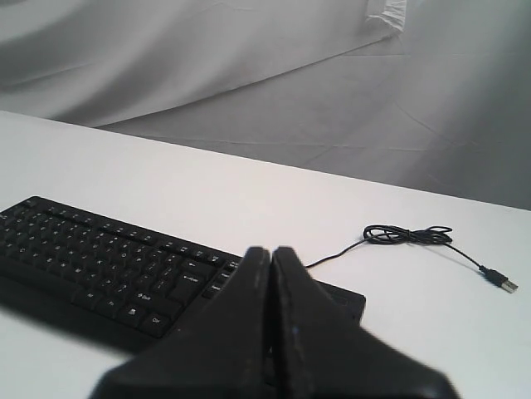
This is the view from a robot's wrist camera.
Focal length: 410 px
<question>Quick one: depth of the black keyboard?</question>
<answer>About 0.396 meters</answer>
